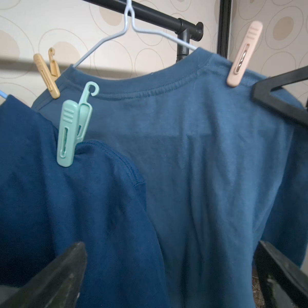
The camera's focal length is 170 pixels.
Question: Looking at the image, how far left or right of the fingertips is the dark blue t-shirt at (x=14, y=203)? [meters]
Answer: left: 0.148m

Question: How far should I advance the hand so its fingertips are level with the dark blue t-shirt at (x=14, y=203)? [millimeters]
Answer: 63mm

